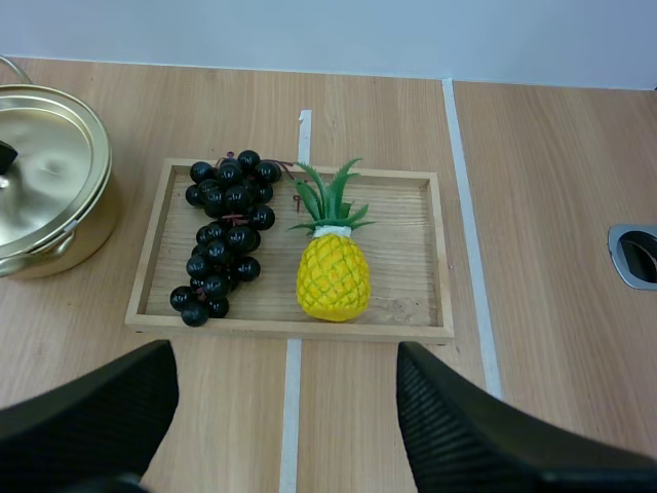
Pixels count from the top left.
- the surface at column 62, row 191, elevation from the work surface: 71 mm
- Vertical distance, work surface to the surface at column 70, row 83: 0 mm
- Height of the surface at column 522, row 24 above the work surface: 74 mm
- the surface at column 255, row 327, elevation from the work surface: 23 mm
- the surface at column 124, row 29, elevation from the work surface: 44 mm
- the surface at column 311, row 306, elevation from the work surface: 53 mm
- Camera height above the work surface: 338 mm
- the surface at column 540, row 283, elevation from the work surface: 0 mm
